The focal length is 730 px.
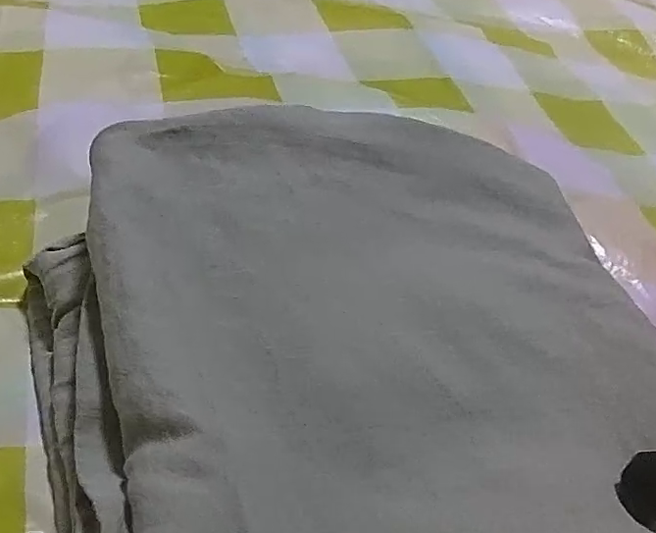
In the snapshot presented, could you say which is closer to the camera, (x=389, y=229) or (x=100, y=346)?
(x=100, y=346)

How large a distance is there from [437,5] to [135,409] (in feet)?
1.50

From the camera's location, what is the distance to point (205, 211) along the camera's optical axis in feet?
0.66

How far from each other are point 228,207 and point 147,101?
0.13 m

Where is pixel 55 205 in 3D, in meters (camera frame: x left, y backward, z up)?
(0.100, -0.259, 0.025)

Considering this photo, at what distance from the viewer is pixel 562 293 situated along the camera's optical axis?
0.23 metres

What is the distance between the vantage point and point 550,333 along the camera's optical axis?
0.22 m

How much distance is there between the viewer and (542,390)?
200 mm

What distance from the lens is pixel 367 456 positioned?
17.1cm

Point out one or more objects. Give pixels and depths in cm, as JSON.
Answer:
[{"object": "pants", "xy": [348, 330], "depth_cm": 19.3}]

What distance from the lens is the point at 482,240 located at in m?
0.24

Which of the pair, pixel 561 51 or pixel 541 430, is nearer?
pixel 541 430

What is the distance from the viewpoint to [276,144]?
22.7cm

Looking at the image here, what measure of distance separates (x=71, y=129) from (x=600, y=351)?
0.728ft

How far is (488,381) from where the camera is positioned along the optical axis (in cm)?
19.8

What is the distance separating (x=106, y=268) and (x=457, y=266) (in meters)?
0.11

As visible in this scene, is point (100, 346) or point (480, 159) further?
point (480, 159)

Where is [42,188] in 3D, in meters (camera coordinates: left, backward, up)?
(0.107, -0.264, 0.032)
